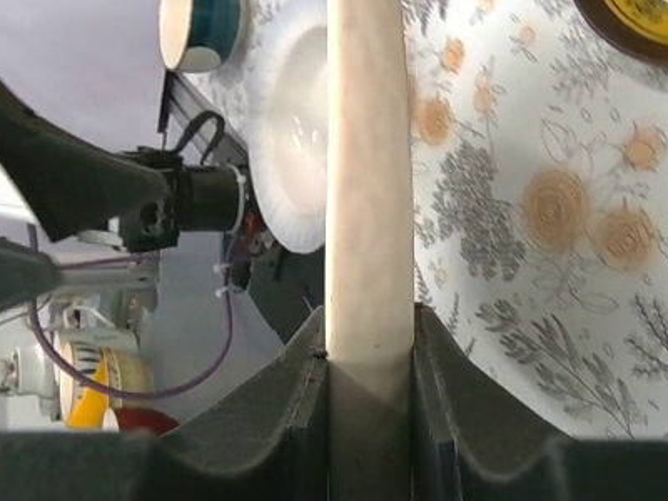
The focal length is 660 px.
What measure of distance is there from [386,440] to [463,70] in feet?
0.94

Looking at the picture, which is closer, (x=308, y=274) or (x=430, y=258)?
(x=430, y=258)

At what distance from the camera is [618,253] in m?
0.27

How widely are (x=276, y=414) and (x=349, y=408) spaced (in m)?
0.03

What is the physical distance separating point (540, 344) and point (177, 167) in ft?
1.20

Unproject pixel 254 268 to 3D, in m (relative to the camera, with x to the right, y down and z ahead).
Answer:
(-0.073, 0.016, 0.622)

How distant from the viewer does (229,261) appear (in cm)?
65.7

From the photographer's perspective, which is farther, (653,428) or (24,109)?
(24,109)

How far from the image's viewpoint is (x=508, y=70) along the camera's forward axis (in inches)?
12.93

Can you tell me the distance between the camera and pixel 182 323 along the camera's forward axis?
2.707 feet

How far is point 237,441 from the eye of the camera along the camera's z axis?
74mm

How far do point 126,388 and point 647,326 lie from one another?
0.77 m

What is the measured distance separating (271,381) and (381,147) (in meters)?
0.04

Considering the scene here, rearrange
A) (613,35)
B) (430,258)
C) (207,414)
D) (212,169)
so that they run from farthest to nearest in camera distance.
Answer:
(212,169) > (430,258) > (613,35) > (207,414)

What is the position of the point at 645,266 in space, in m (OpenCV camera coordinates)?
(0.128, 0.007, 0.261)

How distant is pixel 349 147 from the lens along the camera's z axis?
0.11 meters

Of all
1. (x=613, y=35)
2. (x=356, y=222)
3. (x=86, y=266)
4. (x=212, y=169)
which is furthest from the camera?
(x=86, y=266)

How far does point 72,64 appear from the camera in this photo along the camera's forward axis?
80.3cm

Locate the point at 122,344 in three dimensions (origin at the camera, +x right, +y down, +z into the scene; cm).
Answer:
(-31.2, 14.0, 100.1)

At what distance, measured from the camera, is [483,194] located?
347 millimetres

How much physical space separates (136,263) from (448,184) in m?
0.65

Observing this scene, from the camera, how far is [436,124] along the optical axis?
38.1 centimetres

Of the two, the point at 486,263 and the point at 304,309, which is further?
the point at 304,309
